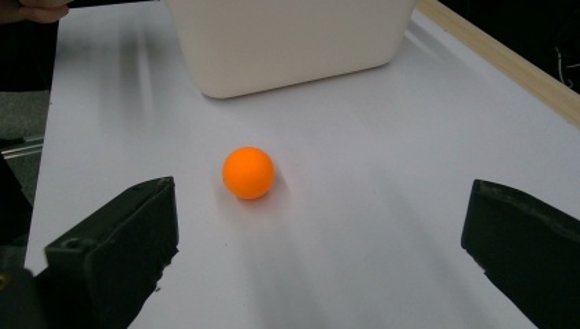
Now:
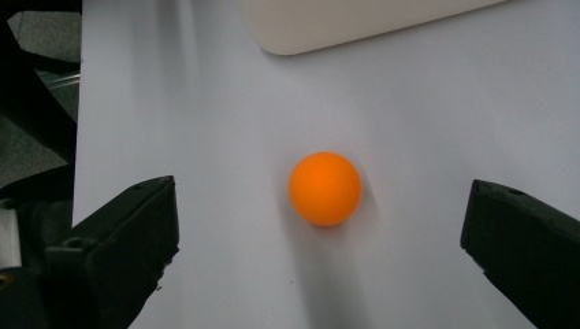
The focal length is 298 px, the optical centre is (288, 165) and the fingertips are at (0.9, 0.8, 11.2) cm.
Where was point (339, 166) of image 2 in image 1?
[259, 155]
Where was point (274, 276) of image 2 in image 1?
[213, 240]
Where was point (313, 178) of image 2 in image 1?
[240, 162]
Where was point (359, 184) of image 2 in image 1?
[273, 168]
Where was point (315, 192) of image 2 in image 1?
[241, 173]
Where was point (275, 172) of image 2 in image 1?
[214, 172]
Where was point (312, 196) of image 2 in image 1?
[239, 176]
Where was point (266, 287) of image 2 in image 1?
[207, 249]
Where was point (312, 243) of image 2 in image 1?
[242, 215]
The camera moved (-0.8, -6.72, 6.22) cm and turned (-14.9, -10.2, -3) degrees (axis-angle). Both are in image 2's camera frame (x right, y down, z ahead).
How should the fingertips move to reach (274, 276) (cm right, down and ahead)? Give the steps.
Match in image 1: (213, 240)
Lens distortion: small
With the camera's turn undone = (213, 240) rotated by (14.9, 10.2, 3) degrees = (268, 157)
Disparity in y = 157 - 276 = -119 px
Pixels from centre = 157 - 165 = -8 px
Depth = (focal length * move down - pixels from centre * move ahead) / disparity = (298 * (-6.72) - (-8) * 6.22) / (-119) = (-2002.56 - (-49.76)) / (-119) = -1952.8 / (-119) = 16.4 cm
Right of the camera = (x - centre x) * depth / focal length = (274 - 288) * 16.4 / 298 = -0.8 cm
Down from the camera = (y - centre y) * depth / focal length = (276 - 165) * 16.4 / 298 = 6.1 cm
Offset = (right, down, depth) - fingertips = (-0.8, 6.1, 16.4) - (0.9, 0.8, 11.2) = (-1.7, 5.3, 5.2) cm
Between the fingers? no
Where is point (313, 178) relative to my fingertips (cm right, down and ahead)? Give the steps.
Match in image 1: (240, 162)
Lens distortion: small
With the camera's turn undone = (240, 162) rotated by (14.9, 10.2, 3) degrees = (295, 82)
Disparity in y = 82 - 178 = -96 px
Pixels from centre = 82 - 165 = -83 px
Depth = (focal length * move down - pixels from centre * move ahead) / disparity = (298 * (-6.72) - (-83) * 6.22) / (-96) = (-2002.56 - (-516.26)) / (-96) = -1486.3 / (-96) = 15.5 cm
Right of the camera = (x - centre x) * depth / focal length = (313 - 288) * 15.5 / 298 = 1.3 cm
Down from the camera = (y - centre y) * depth / focal length = (178 - 165) * 15.5 / 298 = 0.7 cm
Offset = (right, down, depth) - fingertips = (1.3, 0.7, 15.5) - (0.9, 0.8, 11.2) = (0.4, -0.1, 4.3) cm
Between the fingers? no
